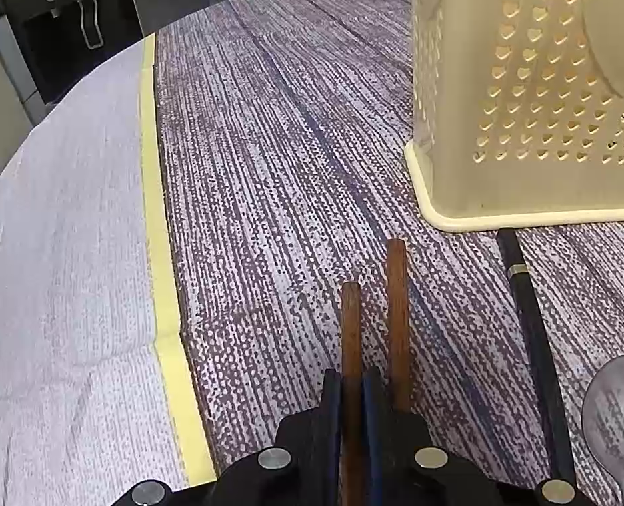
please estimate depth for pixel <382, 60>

Depth: 25.9cm.

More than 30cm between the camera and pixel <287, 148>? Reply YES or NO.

NO.

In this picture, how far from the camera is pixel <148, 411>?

Roughly 12.8cm from the viewpoint.

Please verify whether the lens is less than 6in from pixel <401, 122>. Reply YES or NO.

NO.

